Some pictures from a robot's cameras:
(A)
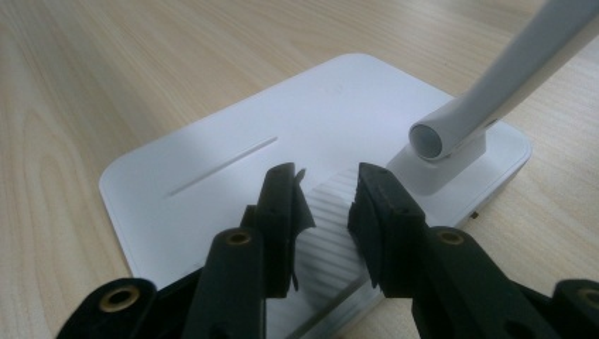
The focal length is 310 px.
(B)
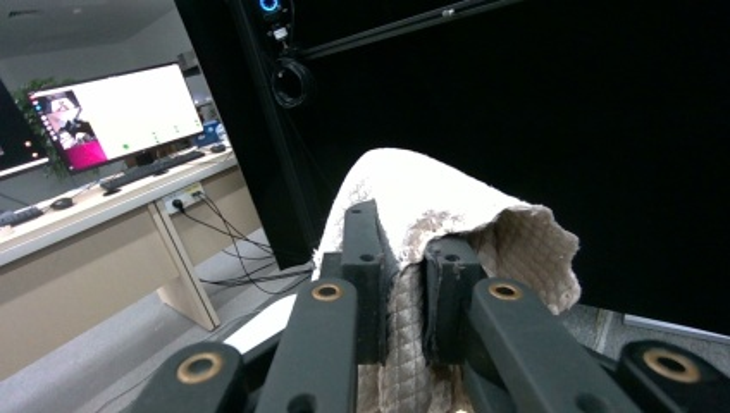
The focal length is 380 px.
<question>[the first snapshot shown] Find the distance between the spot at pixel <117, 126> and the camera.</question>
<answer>18.3cm</answer>
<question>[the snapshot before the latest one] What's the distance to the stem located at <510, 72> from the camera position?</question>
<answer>7.6cm</answer>
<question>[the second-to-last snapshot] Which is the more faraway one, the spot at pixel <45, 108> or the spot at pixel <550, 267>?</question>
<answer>the spot at pixel <45, 108></answer>
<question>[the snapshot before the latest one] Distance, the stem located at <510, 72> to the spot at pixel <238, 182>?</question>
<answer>10.2cm</answer>
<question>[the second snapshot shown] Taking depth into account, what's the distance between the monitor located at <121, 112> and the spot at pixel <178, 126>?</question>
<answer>24.3cm</answer>
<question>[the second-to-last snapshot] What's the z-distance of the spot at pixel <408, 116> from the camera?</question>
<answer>15.7cm</answer>
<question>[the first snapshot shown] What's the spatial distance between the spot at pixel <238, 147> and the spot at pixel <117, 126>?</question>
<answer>8.8cm</answer>
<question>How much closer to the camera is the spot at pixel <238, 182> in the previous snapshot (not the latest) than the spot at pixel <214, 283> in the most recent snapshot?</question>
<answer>200.8cm</answer>
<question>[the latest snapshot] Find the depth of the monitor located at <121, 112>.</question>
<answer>168.8cm</answer>
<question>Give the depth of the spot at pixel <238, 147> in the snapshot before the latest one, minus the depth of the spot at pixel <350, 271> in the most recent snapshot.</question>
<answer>6.9cm</answer>
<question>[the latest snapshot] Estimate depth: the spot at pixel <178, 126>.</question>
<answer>184.5cm</answer>
